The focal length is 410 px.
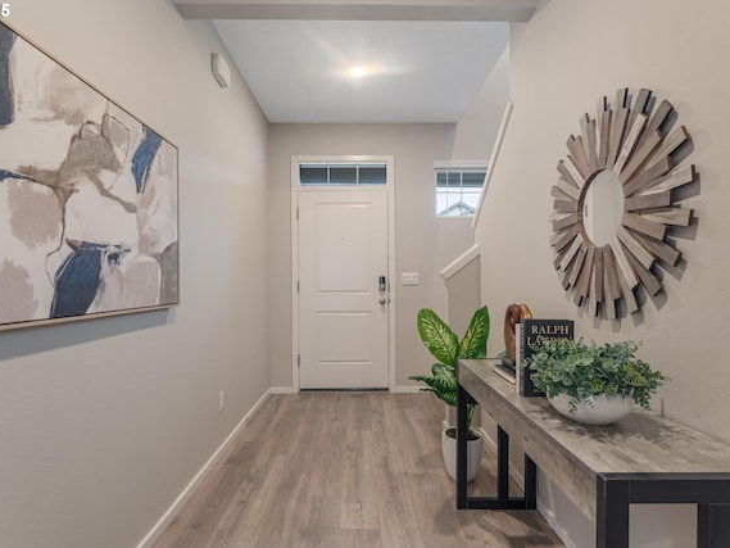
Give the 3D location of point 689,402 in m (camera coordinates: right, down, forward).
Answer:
(0.89, 0.35, 1.13)

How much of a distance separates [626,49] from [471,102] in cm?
249

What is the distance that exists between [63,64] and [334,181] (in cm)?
301

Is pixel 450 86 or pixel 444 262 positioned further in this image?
pixel 444 262

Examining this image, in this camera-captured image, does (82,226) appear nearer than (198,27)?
Yes

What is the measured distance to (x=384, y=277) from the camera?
13.4 ft

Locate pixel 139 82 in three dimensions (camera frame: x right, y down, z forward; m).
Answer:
(-0.93, -0.79, 1.68)

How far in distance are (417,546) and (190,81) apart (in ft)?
8.31

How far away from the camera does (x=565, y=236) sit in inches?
67.7

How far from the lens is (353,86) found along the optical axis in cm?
330

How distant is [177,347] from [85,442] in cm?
70

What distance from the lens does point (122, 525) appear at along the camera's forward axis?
1.54m

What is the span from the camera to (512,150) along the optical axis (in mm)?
2327

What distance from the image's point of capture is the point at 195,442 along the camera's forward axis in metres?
2.23

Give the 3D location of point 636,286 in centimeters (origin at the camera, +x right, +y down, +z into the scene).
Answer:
(86, 4, 130)

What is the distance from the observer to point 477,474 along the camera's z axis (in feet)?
7.85

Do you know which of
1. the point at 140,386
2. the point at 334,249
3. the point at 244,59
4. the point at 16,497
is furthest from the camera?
the point at 334,249

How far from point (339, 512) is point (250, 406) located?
1575 mm

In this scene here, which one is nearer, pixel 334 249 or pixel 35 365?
pixel 35 365

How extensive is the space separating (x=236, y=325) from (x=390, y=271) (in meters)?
1.67

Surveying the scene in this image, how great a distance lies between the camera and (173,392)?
197 cm

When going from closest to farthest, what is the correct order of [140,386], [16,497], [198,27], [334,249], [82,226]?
1. [16,497]
2. [82,226]
3. [140,386]
4. [198,27]
5. [334,249]

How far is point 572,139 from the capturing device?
167cm
